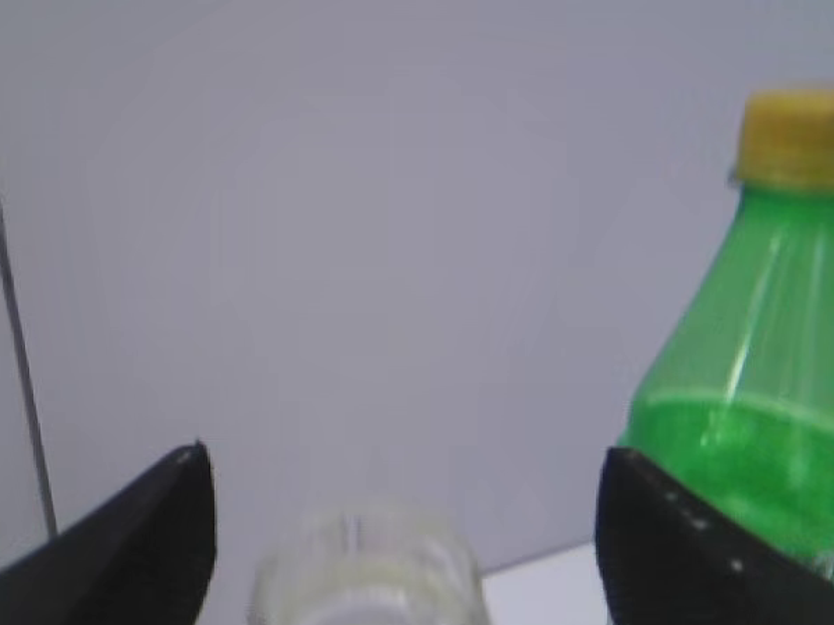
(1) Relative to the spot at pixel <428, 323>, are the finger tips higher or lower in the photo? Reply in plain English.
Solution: In the photo, the finger tips appear lower than the spot at pixel <428, 323>.
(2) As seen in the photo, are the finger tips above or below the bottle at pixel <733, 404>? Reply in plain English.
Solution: In the photo, the finger tips are below the bottle at pixel <733, 404>.
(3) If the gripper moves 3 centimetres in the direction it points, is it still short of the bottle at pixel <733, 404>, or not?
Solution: yes
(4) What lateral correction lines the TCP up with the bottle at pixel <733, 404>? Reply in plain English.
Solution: Something like 7.7 centimetres right.
